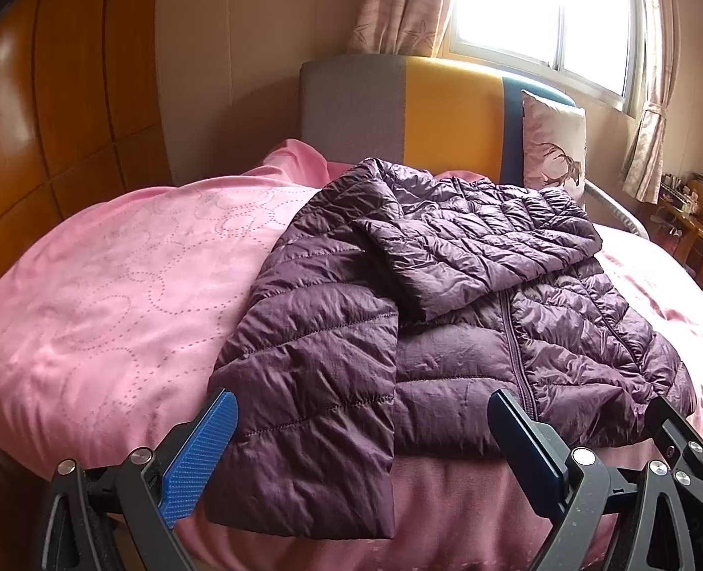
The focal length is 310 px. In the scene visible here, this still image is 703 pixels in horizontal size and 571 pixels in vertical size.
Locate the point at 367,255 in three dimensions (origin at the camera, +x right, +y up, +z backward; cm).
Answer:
(1.5, 2.8, -28.4)

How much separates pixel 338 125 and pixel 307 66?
0.935ft

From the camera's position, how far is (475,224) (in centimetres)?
36.6

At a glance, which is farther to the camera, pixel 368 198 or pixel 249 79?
pixel 249 79

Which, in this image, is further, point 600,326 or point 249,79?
point 249,79

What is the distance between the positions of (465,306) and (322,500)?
190 mm

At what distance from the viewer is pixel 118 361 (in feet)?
0.79

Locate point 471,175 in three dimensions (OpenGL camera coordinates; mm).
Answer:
(424, 401, -996)

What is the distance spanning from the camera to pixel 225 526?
0.14 metres

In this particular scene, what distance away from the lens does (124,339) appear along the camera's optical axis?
0.27 metres

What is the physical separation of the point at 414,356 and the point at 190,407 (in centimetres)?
18.4

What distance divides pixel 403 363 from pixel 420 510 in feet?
0.33

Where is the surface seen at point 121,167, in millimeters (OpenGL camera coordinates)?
(-988, 525, -977)

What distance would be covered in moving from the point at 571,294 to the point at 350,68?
1068 mm

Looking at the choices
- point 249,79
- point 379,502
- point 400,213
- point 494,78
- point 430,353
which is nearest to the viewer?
point 379,502

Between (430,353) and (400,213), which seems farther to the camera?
(400,213)

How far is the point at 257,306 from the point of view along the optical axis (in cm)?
23.4

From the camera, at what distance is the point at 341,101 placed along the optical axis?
0.98 metres

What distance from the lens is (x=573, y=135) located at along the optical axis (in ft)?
2.77

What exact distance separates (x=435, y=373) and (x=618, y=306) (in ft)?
0.91

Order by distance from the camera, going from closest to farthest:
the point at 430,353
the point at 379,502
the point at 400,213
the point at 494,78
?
the point at 379,502, the point at 430,353, the point at 400,213, the point at 494,78

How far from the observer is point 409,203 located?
18.28 inches

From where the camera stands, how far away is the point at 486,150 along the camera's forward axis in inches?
39.67
